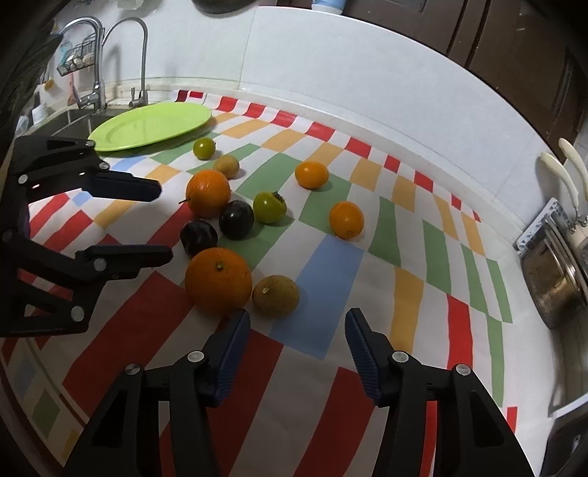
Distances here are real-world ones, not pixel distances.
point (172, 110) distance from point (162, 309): 39.4 cm
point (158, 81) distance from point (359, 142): 54.6 cm
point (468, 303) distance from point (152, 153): 42.4 cm
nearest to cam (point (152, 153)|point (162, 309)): Point (162, 309)
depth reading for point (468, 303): 19.3 cm
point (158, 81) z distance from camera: 38.6 cm
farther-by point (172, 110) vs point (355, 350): 22.5 cm
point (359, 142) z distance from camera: 36.5 cm
